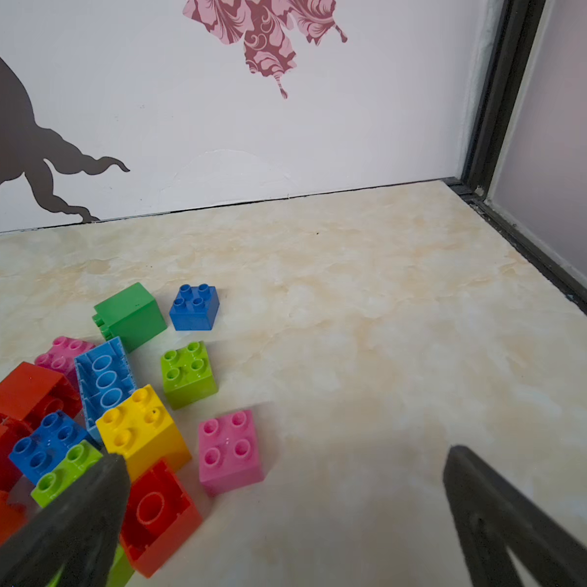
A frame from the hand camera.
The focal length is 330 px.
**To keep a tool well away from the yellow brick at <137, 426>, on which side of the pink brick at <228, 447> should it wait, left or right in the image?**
right

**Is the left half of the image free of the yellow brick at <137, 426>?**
no

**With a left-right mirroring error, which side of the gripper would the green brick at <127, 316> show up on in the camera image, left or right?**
right

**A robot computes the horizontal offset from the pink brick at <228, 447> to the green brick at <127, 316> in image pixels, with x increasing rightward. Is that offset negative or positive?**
negative

